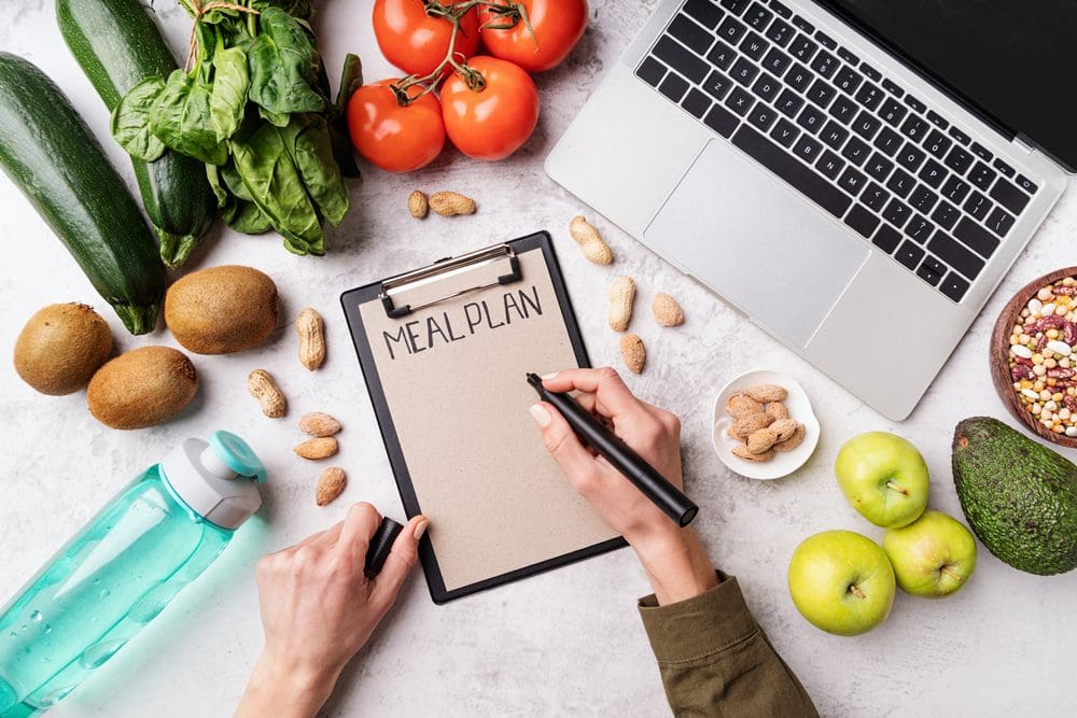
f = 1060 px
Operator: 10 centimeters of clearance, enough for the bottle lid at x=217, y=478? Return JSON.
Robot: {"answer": true}
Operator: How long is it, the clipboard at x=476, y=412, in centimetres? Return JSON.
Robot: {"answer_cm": 23.3}
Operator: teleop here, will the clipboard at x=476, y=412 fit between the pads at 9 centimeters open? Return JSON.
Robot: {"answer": false}
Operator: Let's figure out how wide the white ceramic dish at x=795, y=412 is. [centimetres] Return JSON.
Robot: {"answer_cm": 7.5}
